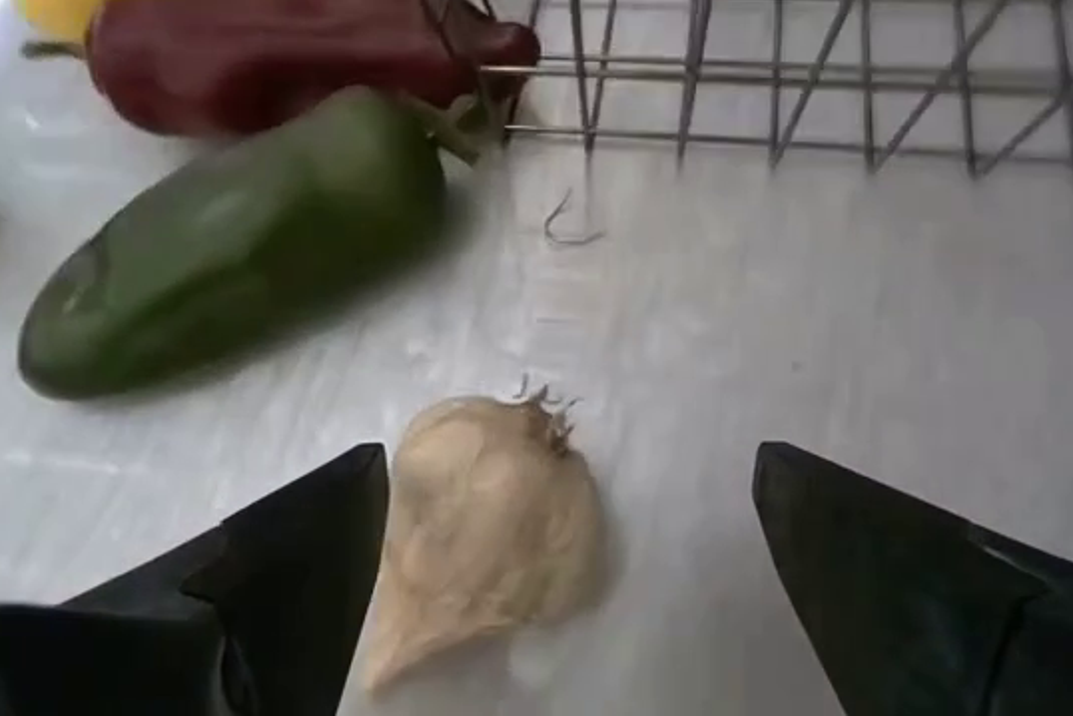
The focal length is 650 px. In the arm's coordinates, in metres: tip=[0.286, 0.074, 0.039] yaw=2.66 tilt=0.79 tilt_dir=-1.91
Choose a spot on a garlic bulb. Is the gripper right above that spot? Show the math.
Garlic bulb: at (489, 535)
Going straight down, the gripper lands at: (573, 488)
Offset right in the picture ~ -0.014 m
Offset up in the picture ~ -0.010 m
Picture right, in the arm's axes = (cos(yaw), sin(yaw)) = (cos(2.66), sin(2.66)) = (-0.886, 0.463)
Picture up, in the arm's axes = (-sin(yaw), cos(yaw)) = (-0.463, -0.886)
Move = offset right * picture right + offset up * picture up = -0.014 * (-0.886, 0.463) + (-0.010) * (-0.463, -0.886) = (0.017, 0.002) m
Target = tip + move = (0.286, 0.074) + (0.017, 0.002) = (0.303, 0.076) m
Distance to move = sqrt(0.017**2 + 0.002**2) = 0.017 m
Lined up (within 0.02 m)? 0.017 < 0.02, so yes
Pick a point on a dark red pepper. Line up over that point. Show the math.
Dark red pepper: at (276, 56)
Going straight down, the gripper lands at: (573, 488)
Offset right in the picture ~ -0.076 m
Offset up in the picture ~ 0.119 m
Picture right, in the arm's axes = (cos(yaw), sin(yaw)) = (cos(2.66), sin(2.66)) = (-0.886, 0.463)
Picture up, in the arm's axes = (-sin(yaw), cos(yaw)) = (-0.463, -0.886)
Move = offset right * picture right + offset up * picture up = -0.076 * (-0.886, 0.463) + 0.119 * (-0.463, -0.886) = (0.012, -0.141) m
Target = tip + move = (0.286, 0.074) + (0.012, -0.141) = (0.298, -0.067) m
Distance to move = sqrt(0.012**2 + (-0.141)**2) = 0.142 m
Lined up before the move (within 0.02 m)? 0.142 >= 0.02, so no
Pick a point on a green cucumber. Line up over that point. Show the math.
Green cucumber: at (236, 250)
Going straight down, the gripper lands at: (573, 488)
Offset right in the picture ~ -0.077 m
Offset up in the picture ~ 0.058 m
Picture right, in the arm's axes = (cos(yaw), sin(yaw)) = (cos(2.66), sin(2.66)) = (-0.886, 0.463)
Picture up, in the arm's axes = (-sin(yaw), cos(yaw)) = (-0.463, -0.886)
Move = offset right * picture right + offset up * picture up = -0.077 * (-0.886, 0.463) + 0.058 * (-0.463, -0.886) = (0.041, -0.087) m
Target = tip + move = (0.286, 0.074) + (0.041, -0.087) = (0.327, -0.013) m
Distance to move = sqrt(0.041**2 + (-0.087)**2) = 0.096 m
Lined up before the move (within 0.02 m)? 0.096 >= 0.02, so no
